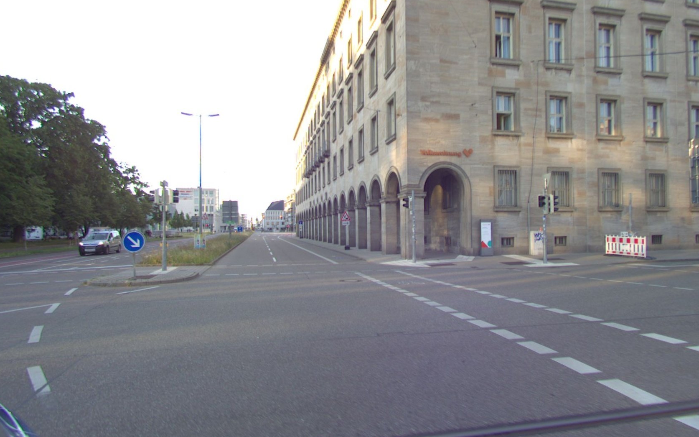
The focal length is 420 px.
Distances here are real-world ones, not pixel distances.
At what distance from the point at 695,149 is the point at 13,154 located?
4740 centimetres

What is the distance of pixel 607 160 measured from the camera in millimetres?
24205

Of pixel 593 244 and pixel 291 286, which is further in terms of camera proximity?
pixel 593 244

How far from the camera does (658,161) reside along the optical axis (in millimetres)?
24987

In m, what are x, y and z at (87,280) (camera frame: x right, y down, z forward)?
(-9.03, 2.08, 14.36)

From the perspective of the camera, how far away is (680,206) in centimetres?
2519

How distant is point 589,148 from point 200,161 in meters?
23.4

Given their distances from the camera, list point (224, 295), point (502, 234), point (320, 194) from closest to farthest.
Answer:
point (224, 295) → point (502, 234) → point (320, 194)

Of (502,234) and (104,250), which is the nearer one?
(502,234)

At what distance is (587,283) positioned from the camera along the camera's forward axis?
12251 millimetres

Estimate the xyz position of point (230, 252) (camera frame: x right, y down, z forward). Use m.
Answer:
(-8.79, 2.45, 30.79)

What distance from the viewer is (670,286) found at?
36.7 ft

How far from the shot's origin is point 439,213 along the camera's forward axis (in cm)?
2617

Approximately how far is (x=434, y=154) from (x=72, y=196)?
4238 centimetres

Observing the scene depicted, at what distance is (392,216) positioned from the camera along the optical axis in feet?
83.4

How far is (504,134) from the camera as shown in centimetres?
2279

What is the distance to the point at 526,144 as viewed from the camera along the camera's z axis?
75.8 feet

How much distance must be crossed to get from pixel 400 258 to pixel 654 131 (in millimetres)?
17633

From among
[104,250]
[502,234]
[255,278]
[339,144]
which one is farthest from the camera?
[339,144]

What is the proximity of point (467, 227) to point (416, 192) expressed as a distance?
3416 mm

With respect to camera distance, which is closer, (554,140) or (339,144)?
(554,140)

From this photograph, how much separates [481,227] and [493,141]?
4.65m

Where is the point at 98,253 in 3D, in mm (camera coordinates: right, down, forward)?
(-18139, 2447, 30209)
